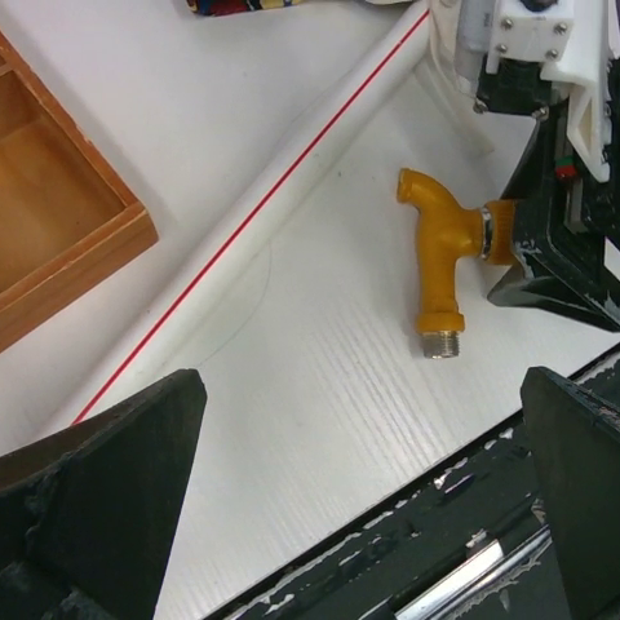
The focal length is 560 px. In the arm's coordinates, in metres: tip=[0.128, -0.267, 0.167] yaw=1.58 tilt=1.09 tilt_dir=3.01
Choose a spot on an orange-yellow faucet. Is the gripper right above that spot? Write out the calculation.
Orange-yellow faucet: pixel (461, 233)
Where the gripper would land: (292, 400)
Error right in the image ≈ 0.089 m
Error up in the image ≈ 0.090 m
Image right, in the arm's axes = (cos(yaw), sin(yaw)) = (cos(1.58), sin(1.58)) = (-0.009, 1.000)
Image up, in the arm's axes = (-sin(yaw), cos(yaw)) = (-1.000, -0.009)
Move = error right × image right + error up × image up = 0.089 × (-0.009, 1.000) + 0.090 × (-1.000, -0.009) = (-0.091, 0.088) m
Target = tip + move = (0.128, -0.267) + (-0.091, 0.088) = (0.037, -0.179) m
Distance to move = √((-0.091)² + 0.088²) = 0.127 m
Lined up (within 0.02 m)? 0.127 ≥ 0.02, so no
